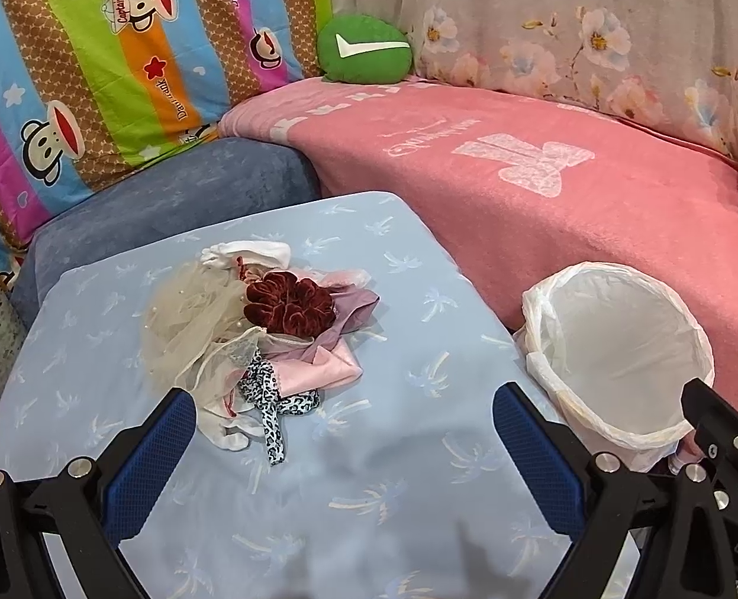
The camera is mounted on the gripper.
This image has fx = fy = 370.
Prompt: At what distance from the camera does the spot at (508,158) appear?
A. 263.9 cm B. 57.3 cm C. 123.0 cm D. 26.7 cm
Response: B

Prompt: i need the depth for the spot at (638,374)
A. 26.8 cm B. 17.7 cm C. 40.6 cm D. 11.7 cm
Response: C

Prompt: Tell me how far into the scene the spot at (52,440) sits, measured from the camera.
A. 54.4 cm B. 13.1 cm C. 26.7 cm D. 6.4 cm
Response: C

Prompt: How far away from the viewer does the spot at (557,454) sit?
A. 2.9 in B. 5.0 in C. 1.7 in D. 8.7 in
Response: A

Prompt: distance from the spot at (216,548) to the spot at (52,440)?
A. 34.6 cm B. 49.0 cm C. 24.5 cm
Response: C

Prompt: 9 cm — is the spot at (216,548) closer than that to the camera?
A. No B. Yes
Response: A

